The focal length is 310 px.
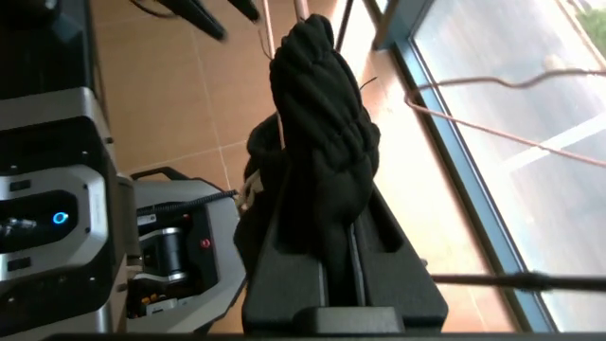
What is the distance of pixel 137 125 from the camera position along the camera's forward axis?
1337 millimetres

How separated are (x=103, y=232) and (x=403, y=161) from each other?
1228 mm

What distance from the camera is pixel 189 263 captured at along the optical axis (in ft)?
3.266

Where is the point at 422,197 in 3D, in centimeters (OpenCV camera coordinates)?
(53.5, 11.6, 134.2)

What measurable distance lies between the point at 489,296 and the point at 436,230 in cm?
33.5

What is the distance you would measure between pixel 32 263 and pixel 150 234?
0.609 m

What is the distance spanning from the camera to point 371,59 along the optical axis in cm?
153.5

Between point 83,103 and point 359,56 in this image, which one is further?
point 359,56

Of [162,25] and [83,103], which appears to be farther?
[162,25]

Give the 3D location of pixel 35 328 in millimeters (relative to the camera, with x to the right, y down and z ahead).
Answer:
(-311, 184, 353)

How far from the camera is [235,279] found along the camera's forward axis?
3.144 feet

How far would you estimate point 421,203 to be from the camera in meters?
1.335

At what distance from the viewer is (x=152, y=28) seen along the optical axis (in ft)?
4.884

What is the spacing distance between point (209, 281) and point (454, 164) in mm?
1115

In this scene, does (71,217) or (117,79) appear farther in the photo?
(117,79)

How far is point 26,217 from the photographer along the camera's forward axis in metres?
0.411

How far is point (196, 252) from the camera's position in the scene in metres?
0.963

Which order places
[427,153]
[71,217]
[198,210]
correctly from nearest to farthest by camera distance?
[71,217]
[198,210]
[427,153]

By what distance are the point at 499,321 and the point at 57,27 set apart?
1641 mm

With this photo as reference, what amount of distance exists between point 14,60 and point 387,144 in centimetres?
126.8

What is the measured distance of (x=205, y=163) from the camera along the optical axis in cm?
130.8

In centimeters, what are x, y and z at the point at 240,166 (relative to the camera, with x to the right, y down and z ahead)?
(-25.8, -2.1, 131.2)

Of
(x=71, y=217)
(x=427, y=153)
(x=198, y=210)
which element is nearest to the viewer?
(x=71, y=217)
